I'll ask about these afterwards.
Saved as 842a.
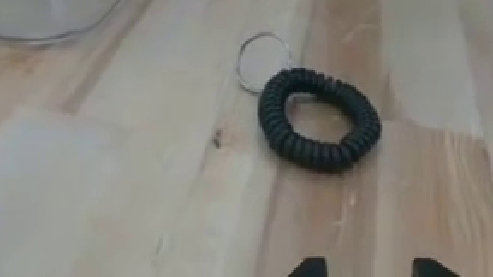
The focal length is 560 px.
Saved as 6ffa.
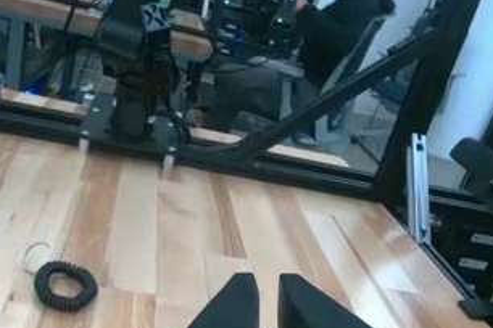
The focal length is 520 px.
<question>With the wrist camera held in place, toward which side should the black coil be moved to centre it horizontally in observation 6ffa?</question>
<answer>Right.</answer>
